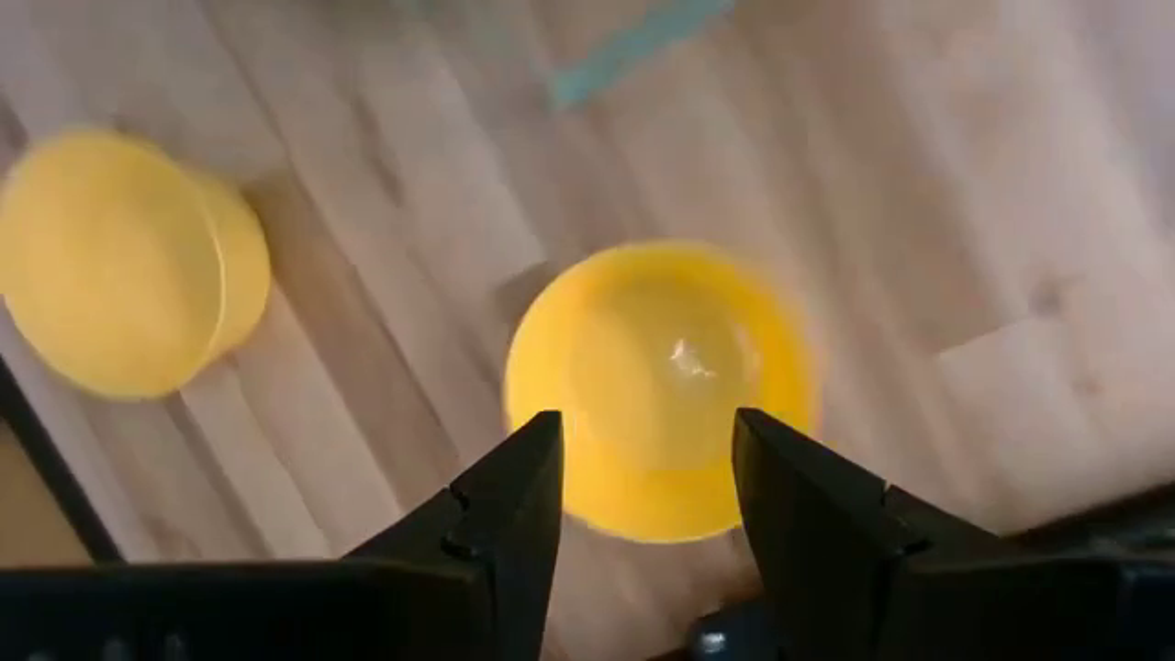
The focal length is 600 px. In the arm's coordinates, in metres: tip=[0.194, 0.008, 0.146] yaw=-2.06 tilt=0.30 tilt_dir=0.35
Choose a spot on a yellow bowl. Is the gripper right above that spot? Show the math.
Yellow bowl: pixel (658, 340)
Going straight down, the gripper lands at: (703, 318)
Gap right in the image ≈ -0.019 m
Gap up in the image ≈ -0.011 m
Image right, in the arm's axes = (cos(yaw), sin(yaw)) = (cos(-2.06), sin(-2.06)) = (-0.470, -0.883)
Image up, in the arm's axes = (-sin(yaw), cos(yaw)) = (0.883, -0.470)
Move = gap right × image right + gap up × image up = -0.019 × (-0.470, -0.883) + (-0.011) × (0.883, -0.470) = (-0.001, 0.022) m
Goal = tip + move = (0.194, 0.008) + (-0.001, 0.022) = (0.193, 0.030) m
Distance to move = √((-0.001)² + 0.022²) = 0.022 m
Lined up (within 0.02 m)? 0.022 ≥ 0.02, so no
